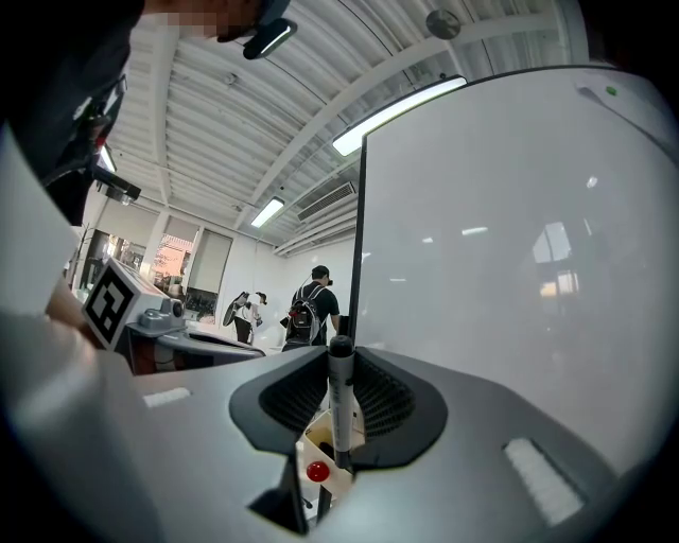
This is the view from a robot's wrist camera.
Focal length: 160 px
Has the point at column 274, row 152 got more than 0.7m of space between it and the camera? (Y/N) Y.
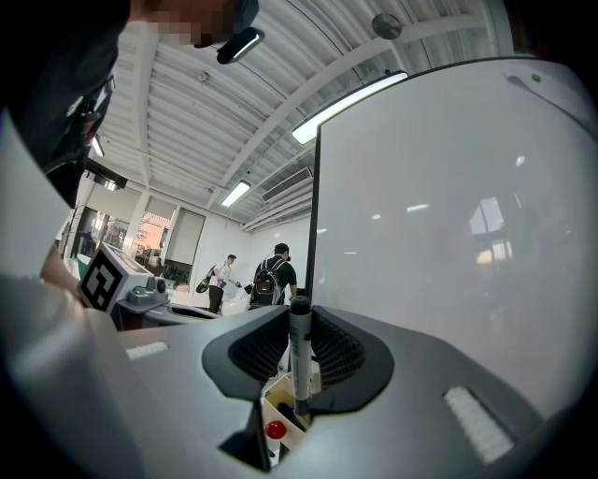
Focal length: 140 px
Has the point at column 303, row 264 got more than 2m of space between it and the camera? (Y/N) Y.
